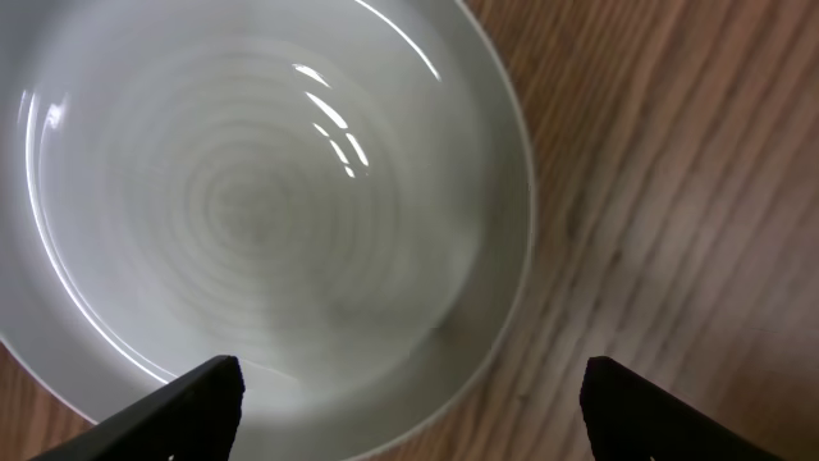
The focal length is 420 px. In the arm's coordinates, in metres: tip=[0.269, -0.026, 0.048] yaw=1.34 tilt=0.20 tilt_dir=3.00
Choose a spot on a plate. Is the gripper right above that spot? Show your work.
Plate: pixel (269, 199)
Spot straight below the gripper: (409, 289)
Error right in the image: about -0.049 m
Error up in the image: about 0.033 m
Image right, in the arm's axes = (cos(yaw), sin(yaw)) = (cos(1.34), sin(1.34)) = (0.229, 0.973)
Image up, in the arm's axes = (-sin(yaw), cos(yaw)) = (-0.973, 0.229)
Move = error right * image right + error up * image up = -0.049 * (0.229, 0.973) + 0.033 * (-0.973, 0.229) = (-0.043, -0.040) m
Target = tip + move = (0.269, -0.026) + (-0.043, -0.040) = (0.226, -0.066) m
Distance to move = sqrt((-0.043)^2 + (-0.040)^2) = 0.059 m
Lined up (within 0.02 m)? 0.059 >= 0.02, so no
